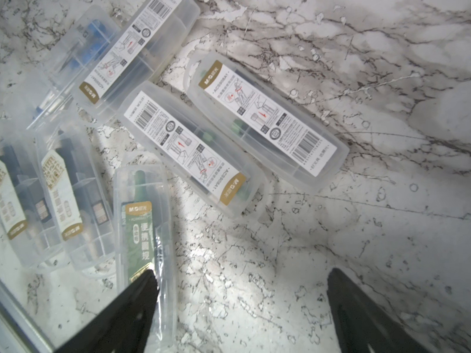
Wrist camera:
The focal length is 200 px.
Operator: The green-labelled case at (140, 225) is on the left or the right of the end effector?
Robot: left
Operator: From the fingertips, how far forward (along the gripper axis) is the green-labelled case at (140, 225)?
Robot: approx. 55 millimeters
